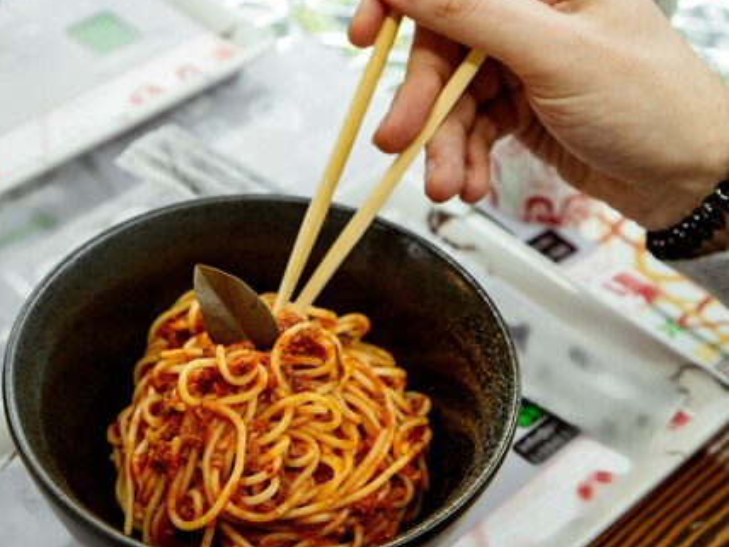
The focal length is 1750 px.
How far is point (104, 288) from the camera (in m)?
0.557
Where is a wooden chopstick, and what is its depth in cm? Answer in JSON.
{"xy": [477, 58], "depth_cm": 57.6}
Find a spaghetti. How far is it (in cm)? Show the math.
Location: (268, 442)
Edge pixels: (108, 438), (428, 442)
Apparent span = √((428 - 108)² + (442 - 438)²) = 320 px
Real span ≈ 9.8 cm
Distance = focal length · real span / apparent span = 1750 · 9.8 / 320 = 53.6 cm
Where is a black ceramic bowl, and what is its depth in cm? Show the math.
Location: (254, 247)
Edge pixels: (4, 380), (515, 396)
Apparent span = √((515 - 4)² + (396 - 380)²) = 511 px
Real span ≈ 16.1 cm
Distance = focal length · real span / apparent span = 1750 · 16.1 / 511 = 55.1 cm
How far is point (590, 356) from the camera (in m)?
0.613
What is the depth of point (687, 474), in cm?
58.5
